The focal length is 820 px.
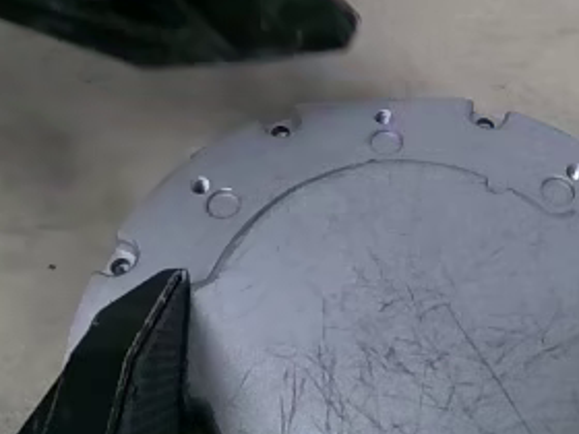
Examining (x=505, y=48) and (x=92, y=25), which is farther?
(x=505, y=48)

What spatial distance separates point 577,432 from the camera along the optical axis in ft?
0.301

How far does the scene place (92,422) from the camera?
0.074 m

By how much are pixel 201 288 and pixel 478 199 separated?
39mm

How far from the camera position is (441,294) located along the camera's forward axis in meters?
0.101

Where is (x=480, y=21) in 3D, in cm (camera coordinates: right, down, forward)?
(4.3, -4.4, 18.0)

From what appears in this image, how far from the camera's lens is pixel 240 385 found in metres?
0.097

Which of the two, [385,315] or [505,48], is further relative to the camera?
[505,48]

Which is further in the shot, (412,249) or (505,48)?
(505,48)

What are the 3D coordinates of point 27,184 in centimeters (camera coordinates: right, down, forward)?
(-5.1, -0.6, 16.1)

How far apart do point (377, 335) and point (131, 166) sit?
7.9 centimetres

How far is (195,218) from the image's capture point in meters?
0.110

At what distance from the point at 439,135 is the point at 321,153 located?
0.68 inches

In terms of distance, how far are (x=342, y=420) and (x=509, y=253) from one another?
3.1 cm

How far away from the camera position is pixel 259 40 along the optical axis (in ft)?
0.386

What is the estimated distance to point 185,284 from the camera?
0.103 meters

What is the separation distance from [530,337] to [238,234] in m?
0.039

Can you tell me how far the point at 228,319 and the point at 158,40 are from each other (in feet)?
0.137

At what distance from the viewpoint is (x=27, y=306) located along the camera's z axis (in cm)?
14.8

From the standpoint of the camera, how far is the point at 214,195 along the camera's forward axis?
0.112 metres

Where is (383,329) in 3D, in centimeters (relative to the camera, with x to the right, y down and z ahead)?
(1.2, 1.4, 9.9)
